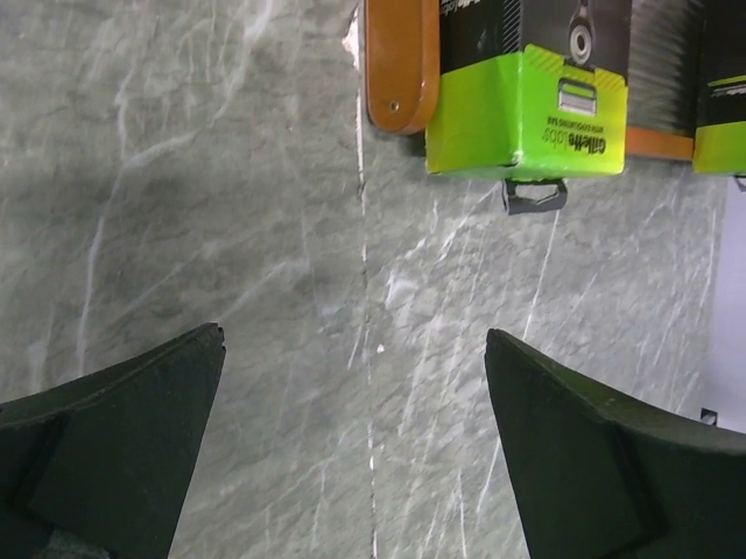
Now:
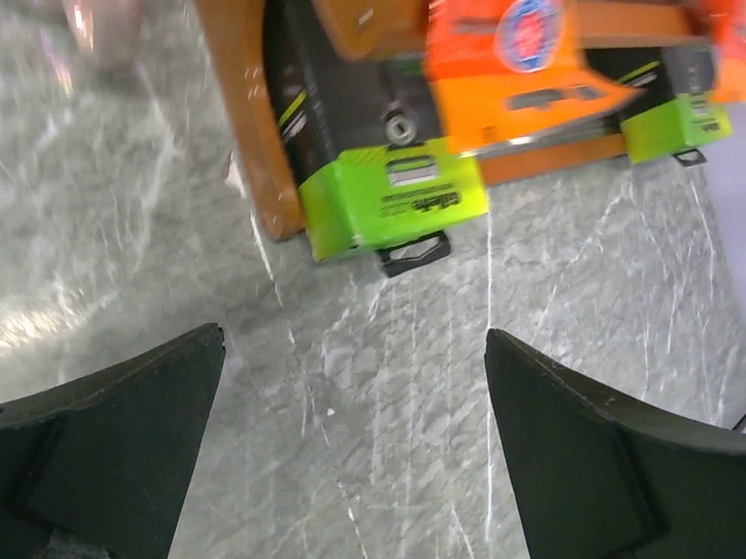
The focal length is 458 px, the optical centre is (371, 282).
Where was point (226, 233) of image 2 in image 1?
[328, 107]
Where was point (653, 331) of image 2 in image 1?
[650, 341]
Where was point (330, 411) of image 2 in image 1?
[380, 348]
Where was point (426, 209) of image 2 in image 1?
[578, 147]
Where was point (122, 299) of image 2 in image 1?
[195, 148]
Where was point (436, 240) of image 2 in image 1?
[555, 188]
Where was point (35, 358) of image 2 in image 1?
[71, 192]
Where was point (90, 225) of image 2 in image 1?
[177, 34]
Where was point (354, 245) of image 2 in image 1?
[512, 162]
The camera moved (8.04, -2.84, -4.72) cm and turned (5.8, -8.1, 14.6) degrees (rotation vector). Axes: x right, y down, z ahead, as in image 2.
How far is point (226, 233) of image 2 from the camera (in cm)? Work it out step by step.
Same point in image 1: (328, 107)
Lens distortion: small
With the camera's turn undone = (328, 107) rotated by (-5.8, 8.1, -14.6) degrees = (357, 167)
Disparity in x = 357 - 226 = 131 px
Pixels from centre = 357 - 371 = -14 px
Depth = (focal length * move right - pixels from centre * move ahead) / disparity = (458 * 8.04 - (-14) * (-4.72)) / 131 = (3682.32 - 66.08) / 131 = 3616.24 / 131 = 27.6 cm
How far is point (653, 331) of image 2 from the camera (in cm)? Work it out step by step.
Same point in image 1: (650, 341)
Lens distortion: small
With the camera's turn undone = (650, 341) rotated by (-5.8, 8.1, -14.6) degrees = (764, 307)
Disparity in x = 764 - 653 = 111 px
Pixels from centre = 764 - 371 = 393 px
Depth = (focal length * move right - pixels from centre * move ahead) / disparity = (458 * 8.04 - 393 * (-4.72)) / 111 = (3682.32 - (-1854.96)) / 111 = 5537.28 / 111 = 49.9 cm
